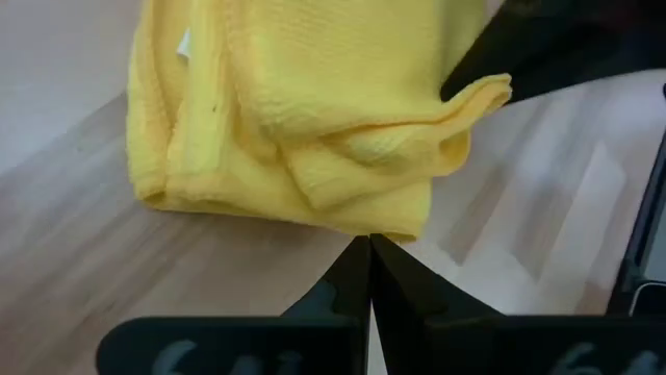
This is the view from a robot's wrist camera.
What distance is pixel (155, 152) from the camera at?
3.5in.
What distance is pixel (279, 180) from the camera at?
3.7in.
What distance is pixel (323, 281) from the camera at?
2.8in.
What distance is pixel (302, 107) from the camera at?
3.3in.
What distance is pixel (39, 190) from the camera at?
3.5in.
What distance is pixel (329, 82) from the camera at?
3.5in.
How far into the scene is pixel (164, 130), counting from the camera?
3.6in.
